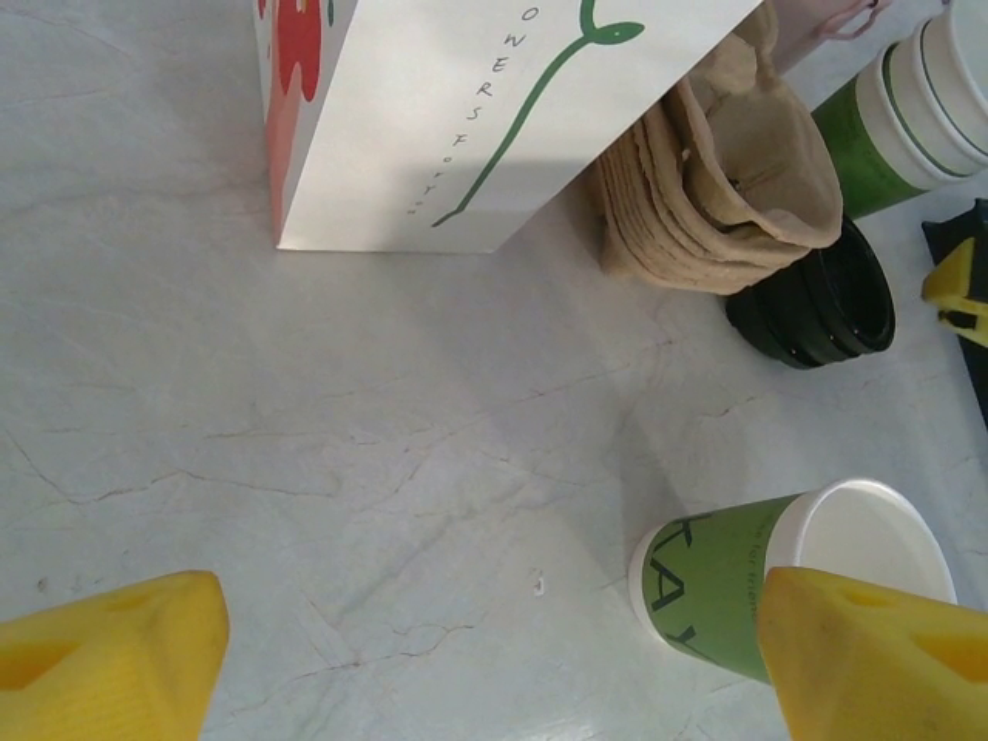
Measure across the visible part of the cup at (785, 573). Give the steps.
Real size ≈ 12.5 cm
Opposite edges: (649, 631), (920, 517)
Apparent size = √((920 − 649)² + (631 − 517)²) = 294 px
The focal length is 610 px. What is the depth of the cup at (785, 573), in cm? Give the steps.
Distance from the camera = focal length × real size ÷ apparent size = 610 × 12.5 ÷ 294 = 25.9 cm
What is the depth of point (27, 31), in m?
0.25
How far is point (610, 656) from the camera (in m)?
0.29
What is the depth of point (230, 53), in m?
0.28
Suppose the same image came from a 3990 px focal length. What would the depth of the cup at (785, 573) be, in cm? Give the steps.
Distance from the camera = focal length × real size ÷ apparent size = 3990 × 12.5 ÷ 294 = 169.6 cm
